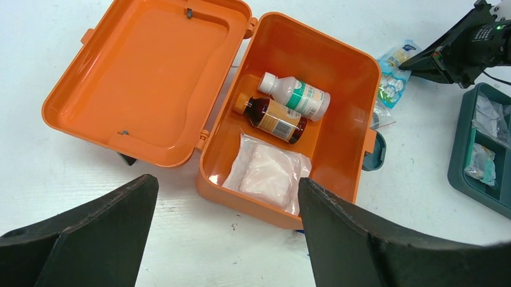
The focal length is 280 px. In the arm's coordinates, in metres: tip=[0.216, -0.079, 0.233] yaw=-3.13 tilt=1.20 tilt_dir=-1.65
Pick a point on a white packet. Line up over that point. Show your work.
White packet: at (268, 168)
Going straight down, the gripper lands at: (193, 214)
Offset right in the image ≈ 0.096 m
Offset up in the image ≈ 0.062 m
Image right, in the arm's axes = (cos(yaw), sin(yaw)) = (cos(-3.13), sin(-3.13)) = (-1.000, -0.012)
Image up, in the arm's axes = (-sin(yaw), cos(yaw)) = (0.012, -1.000)
Move = offset right · image right + offset up · image up = 0.096 · (-1.000, -0.012) + 0.062 · (0.012, -1.000) = (-0.095, -0.063) m
Target = tip + move = (0.216, -0.079) + (-0.095, -0.063) = (0.121, -0.142) m
Distance to move = √((-0.095)² + (-0.063)²) = 0.114 m
Already lined up (within 0.02 m)? 0.114 ≥ 0.02, so no
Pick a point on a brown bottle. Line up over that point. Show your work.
Brown bottle: at (274, 118)
Going straight down, the gripper lands at: (193, 214)
Offset right in the image ≈ 0.097 m
Offset up in the image ≈ 0.124 m
Image right, in the arm's axes = (cos(yaw), sin(yaw)) = (cos(-3.13), sin(-3.13)) = (-1.000, -0.012)
Image up, in the arm's axes = (-sin(yaw), cos(yaw)) = (0.012, -1.000)
Move = offset right · image right + offset up · image up = 0.097 · (-1.000, -0.012) + 0.124 · (0.012, -1.000) = (-0.096, -0.125) m
Target = tip + move = (0.216, -0.079) + (-0.096, -0.125) = (0.120, -0.204) m
Distance to move = √((-0.096)² + (-0.125)²) = 0.158 m
Already lined up (within 0.02 m)? 0.158 ≥ 0.02, so no
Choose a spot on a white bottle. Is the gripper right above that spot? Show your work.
White bottle: at (293, 93)
Going straight down, the gripper lands at: (193, 214)
Offset right in the image ≈ 0.126 m
Offset up in the image ≈ 0.164 m
Image right, in the arm's axes = (cos(yaw), sin(yaw)) = (cos(-3.13), sin(-3.13)) = (-1.000, -0.012)
Image up, in the arm's axes = (-sin(yaw), cos(yaw)) = (0.012, -1.000)
Move = offset right · image right + offset up · image up = 0.126 · (-1.000, -0.012) + 0.164 · (0.012, -1.000) = (-0.124, -0.166) m
Target = tip + move = (0.216, -0.079) + (-0.124, -0.166) = (0.092, -0.245) m
Distance to move = √((-0.124)² + (-0.166)²) = 0.207 m
Lined up (within 0.02 m)? 0.207 ≥ 0.02, so no
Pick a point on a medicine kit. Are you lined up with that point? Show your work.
Medicine kit: at (131, 100)
Going straight down, the gripper lands at: (193, 214)
Offset right in the image ≈ -0.079 m
Offset up in the image ≈ 0.113 m
Image right, in the arm's axes = (cos(yaw), sin(yaw)) = (cos(-3.13), sin(-3.13)) = (-1.000, -0.012)
Image up, in the arm's axes = (-sin(yaw), cos(yaw)) = (0.012, -1.000)
Move = offset right · image right + offset up · image up = -0.079 · (-1.000, -0.012) + 0.113 · (0.012, -1.000) = (0.080, -0.112) m
Target = tip + move = (0.216, -0.079) + (0.080, -0.112) = (0.296, -0.191) m
Distance to move = √(0.080² + (-0.112)²) = 0.138 m
Lined up (within 0.02 m)? 0.138 ≥ 0.02, so no
